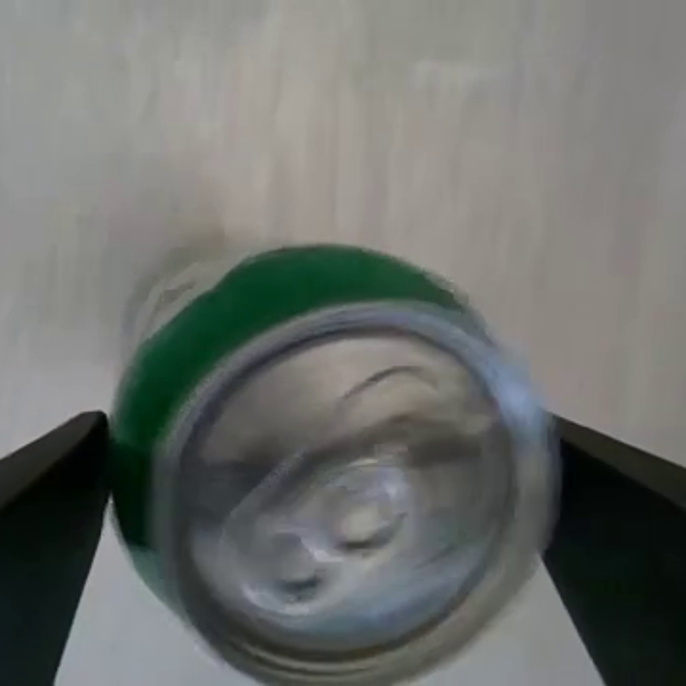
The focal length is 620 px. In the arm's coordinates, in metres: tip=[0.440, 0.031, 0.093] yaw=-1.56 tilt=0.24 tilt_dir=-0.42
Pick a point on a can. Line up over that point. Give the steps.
Can: at (334, 458)
Spot straight below the gripper: (312, 444)
Gap right in the picture ~ -0.004 m
Gap up in the picture ~ 0.009 m (measured in the arm's xy plane; from this camera angle, the point appears below the landing spot)
Picture right, in the arm's axes = (cos(yaw), sin(yaw)) = (cos(-1.56), sin(-1.56)) = (0.011, -1.000)
Picture up, in the arm's axes = (-sin(yaw), cos(yaw)) = (1.000, 0.011)
Move = gap right * picture right + gap up * picture up = -0.004 * (0.011, -1.000) + 0.009 * (1.000, 0.011) = (0.009, 0.004) m
Goal = tip + move = (0.440, 0.031) + (0.009, 0.004) = (0.449, 0.035) m
Length of the move = sqrt(0.009**2 + 0.004**2) = 0.010 m
Lined up before moving (within 0.02 m)? 0.010 < 0.02, so yes
